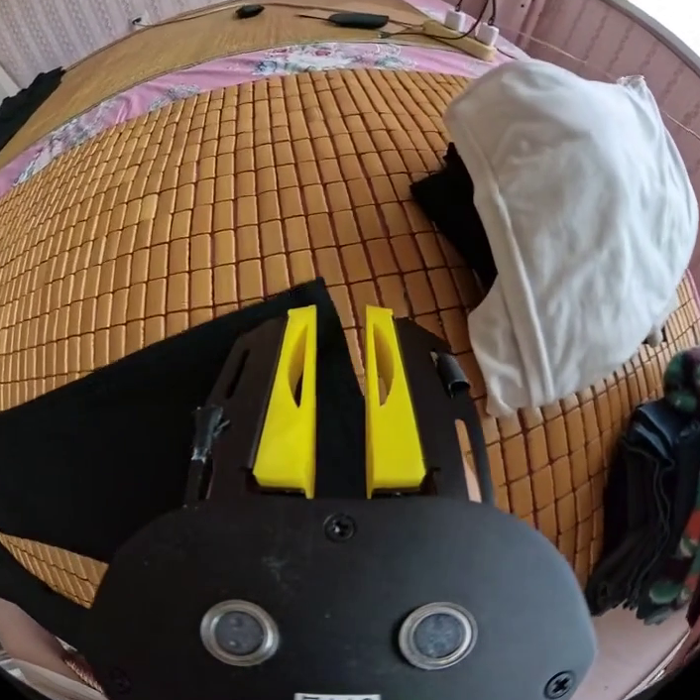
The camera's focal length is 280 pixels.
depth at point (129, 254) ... 25.6 cm.
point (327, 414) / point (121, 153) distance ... 51.8 cm.
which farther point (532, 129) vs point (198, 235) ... Point (198, 235).
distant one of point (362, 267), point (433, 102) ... Point (433, 102).
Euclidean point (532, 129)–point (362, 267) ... 19.6 cm.
